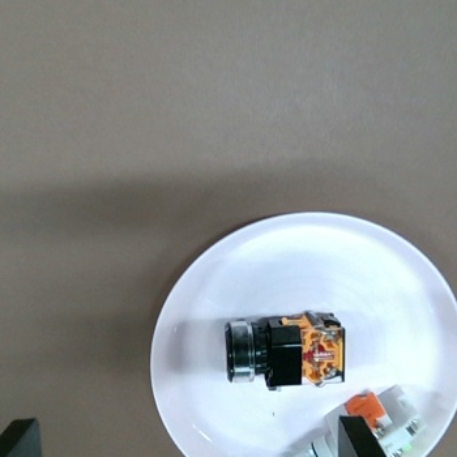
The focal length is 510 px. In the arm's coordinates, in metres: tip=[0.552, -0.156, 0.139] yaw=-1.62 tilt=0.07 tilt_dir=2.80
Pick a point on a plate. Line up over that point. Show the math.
Plate: at (285, 265)
Going straight down, the gripper lands at: (206, 300)
Error right in the image ≈ 0.047 m
Error up in the image ≈ 0.020 m
Image right, in the arm's axes = (cos(yaw), sin(yaw)) = (cos(-1.62), sin(-1.62)) = (-0.049, -0.999)
Image up, in the arm's axes = (-sin(yaw), cos(yaw)) = (0.999, -0.049)
Move = error right × image right + error up × image up = 0.047 × (-0.049, -0.999) + 0.020 × (0.999, -0.049) = (0.018, -0.048) m
Target = tip + move = (0.552, -0.156) + (0.018, -0.048) = (0.570, -0.204) m
Distance to move = √(0.018² + (-0.048)²) = 0.051 m
Lined up to begin with (within 0.02 m)? 0.051 ≥ 0.02, so no
